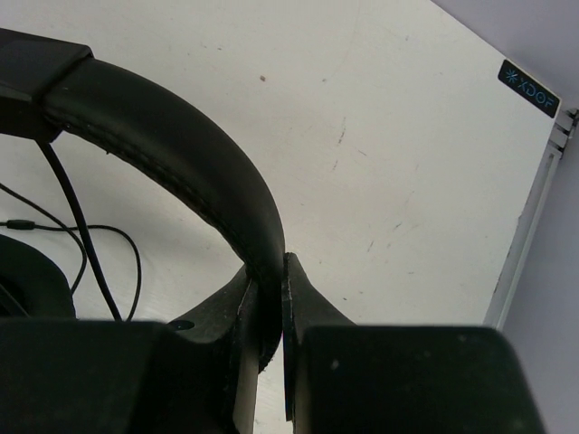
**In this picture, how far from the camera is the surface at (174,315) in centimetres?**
36.3 centimeters.

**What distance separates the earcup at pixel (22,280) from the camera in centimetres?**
16.2 centimeters.

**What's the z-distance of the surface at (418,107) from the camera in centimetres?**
44.7 centimeters.

